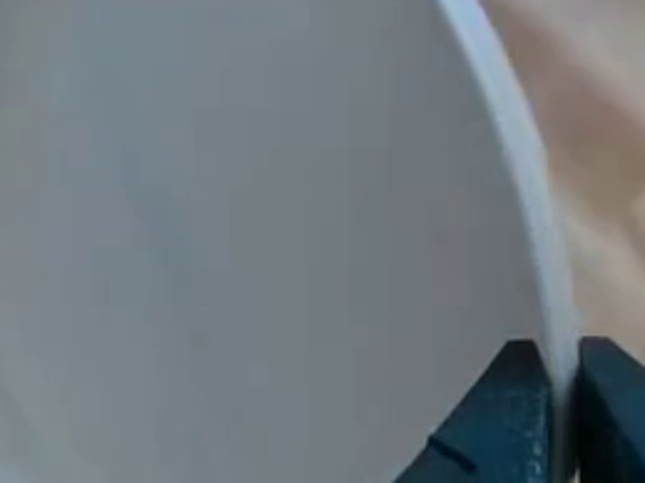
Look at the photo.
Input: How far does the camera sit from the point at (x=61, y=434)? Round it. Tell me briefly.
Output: The point at (x=61, y=434) has a depth from the camera of 0.19 m.
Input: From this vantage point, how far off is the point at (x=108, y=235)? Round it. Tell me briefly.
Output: The depth of the point at (x=108, y=235) is 0.18 m.
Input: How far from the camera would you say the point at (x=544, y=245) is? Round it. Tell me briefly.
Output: The camera sees the point at (x=544, y=245) at a depth of 0.09 m.
